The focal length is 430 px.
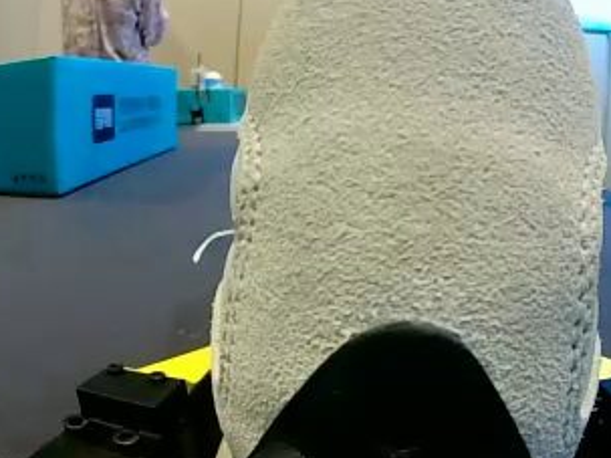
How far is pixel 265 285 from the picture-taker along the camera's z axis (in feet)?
0.24

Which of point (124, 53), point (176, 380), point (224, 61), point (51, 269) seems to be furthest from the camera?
point (224, 61)

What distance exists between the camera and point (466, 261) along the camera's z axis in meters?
0.06

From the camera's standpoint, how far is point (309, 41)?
7.1 centimetres

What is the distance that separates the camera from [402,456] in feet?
0.19

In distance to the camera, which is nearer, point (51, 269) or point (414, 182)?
point (414, 182)

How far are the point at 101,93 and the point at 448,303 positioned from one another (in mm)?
501

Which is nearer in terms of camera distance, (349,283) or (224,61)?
(349,283)

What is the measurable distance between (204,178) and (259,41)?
79.45 inches

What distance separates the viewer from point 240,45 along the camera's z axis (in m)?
2.28

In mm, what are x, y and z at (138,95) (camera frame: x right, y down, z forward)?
(-244, -178, 553)

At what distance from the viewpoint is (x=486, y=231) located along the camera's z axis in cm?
6.3

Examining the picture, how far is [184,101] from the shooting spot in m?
1.77

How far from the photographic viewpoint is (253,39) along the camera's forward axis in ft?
7.36

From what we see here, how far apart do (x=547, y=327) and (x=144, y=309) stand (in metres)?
0.18

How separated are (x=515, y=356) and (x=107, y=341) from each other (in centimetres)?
16.5

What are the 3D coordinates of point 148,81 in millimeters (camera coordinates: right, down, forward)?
(-244, -209, 583)

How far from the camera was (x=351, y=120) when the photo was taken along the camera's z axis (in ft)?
0.23

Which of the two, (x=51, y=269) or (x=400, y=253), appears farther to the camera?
(x=51, y=269)

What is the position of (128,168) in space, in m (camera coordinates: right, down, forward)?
(-0.242, -0.074, 0.538)

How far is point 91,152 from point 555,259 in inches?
19.31

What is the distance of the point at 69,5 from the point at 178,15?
1.28 metres

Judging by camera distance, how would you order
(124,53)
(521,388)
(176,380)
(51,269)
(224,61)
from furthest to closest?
(224,61) > (124,53) > (51,269) > (176,380) > (521,388)
